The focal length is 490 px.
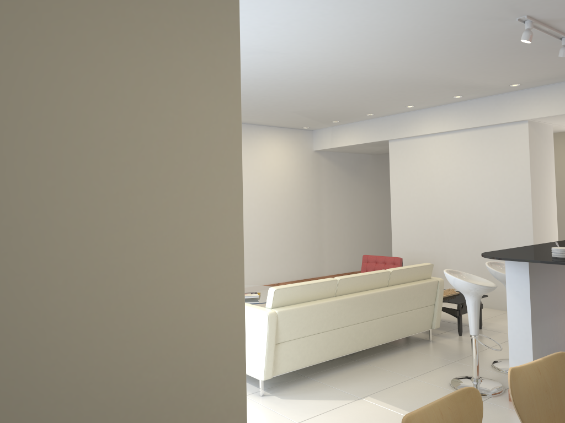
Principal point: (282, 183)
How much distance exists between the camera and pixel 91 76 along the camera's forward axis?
5.74 feet

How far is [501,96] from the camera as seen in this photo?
7.16 metres

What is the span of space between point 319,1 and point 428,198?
206 inches

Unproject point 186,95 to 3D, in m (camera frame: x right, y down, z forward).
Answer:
(-0.39, -0.35, 1.98)

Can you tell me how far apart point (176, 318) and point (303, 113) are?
672 cm

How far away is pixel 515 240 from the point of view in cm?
707

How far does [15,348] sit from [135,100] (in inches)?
37.0

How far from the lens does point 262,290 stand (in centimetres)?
705

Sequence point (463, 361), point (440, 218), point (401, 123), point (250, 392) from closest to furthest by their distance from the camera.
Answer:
point (250, 392)
point (463, 361)
point (440, 218)
point (401, 123)

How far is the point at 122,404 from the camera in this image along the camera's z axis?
5.78 feet

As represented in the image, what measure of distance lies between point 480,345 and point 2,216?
5.33 m

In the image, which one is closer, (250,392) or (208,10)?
(208,10)

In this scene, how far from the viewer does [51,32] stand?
167 cm

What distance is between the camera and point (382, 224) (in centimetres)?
1161

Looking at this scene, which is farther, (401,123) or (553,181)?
(401,123)

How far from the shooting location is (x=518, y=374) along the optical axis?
2197mm

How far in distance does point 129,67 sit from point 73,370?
1.10 metres

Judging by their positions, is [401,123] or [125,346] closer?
[125,346]

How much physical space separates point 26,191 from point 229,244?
812 mm

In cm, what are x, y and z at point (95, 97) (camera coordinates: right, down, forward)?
(-67, -31, 175)

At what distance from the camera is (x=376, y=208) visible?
37.8 ft

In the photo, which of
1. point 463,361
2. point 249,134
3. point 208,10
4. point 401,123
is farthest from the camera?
point 249,134

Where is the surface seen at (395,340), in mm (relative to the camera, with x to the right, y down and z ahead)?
(1229, 1717, 5319)
